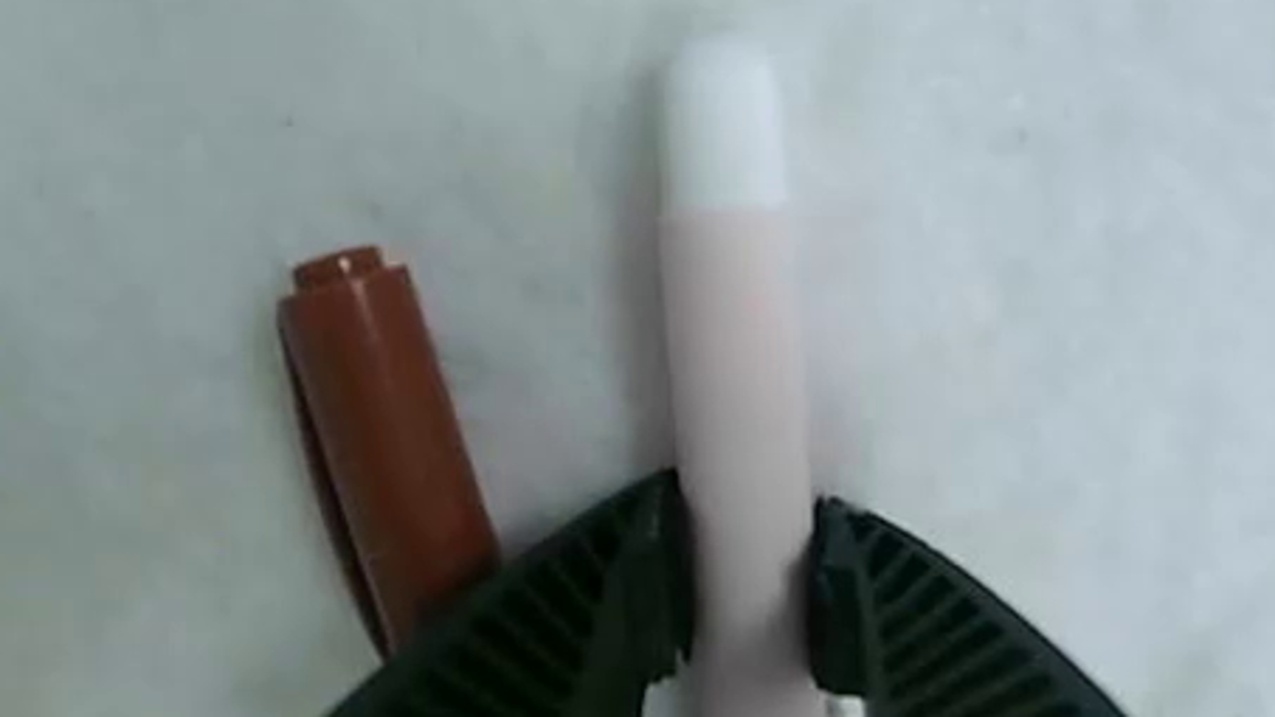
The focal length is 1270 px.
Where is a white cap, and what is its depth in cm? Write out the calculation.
Location: (719, 125)
Opposite edges: (716, 38), (725, 209)
Size in the image = sqrt((725 - 716)^2 + (209 - 38)^2) = 171 px
Physical size: about 1.7 cm
Distance = focal length * physical size / size in the image = 1270 * 1.7 / 171 = 12.6 cm
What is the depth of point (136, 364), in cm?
12.8
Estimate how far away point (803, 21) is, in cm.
12.9
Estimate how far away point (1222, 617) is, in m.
0.140
